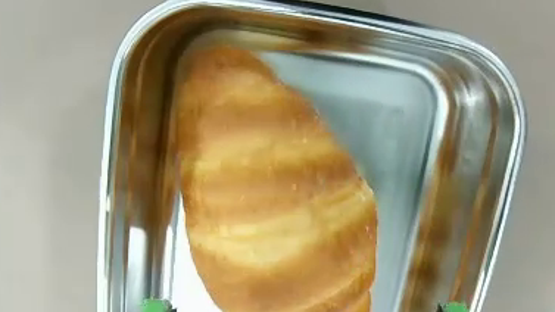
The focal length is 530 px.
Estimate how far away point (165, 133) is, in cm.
19.7
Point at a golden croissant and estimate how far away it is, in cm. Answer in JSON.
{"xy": [274, 215], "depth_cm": 17.0}
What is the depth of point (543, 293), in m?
0.232
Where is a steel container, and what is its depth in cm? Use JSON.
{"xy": [482, 139], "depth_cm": 17.7}
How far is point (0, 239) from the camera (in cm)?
22.1
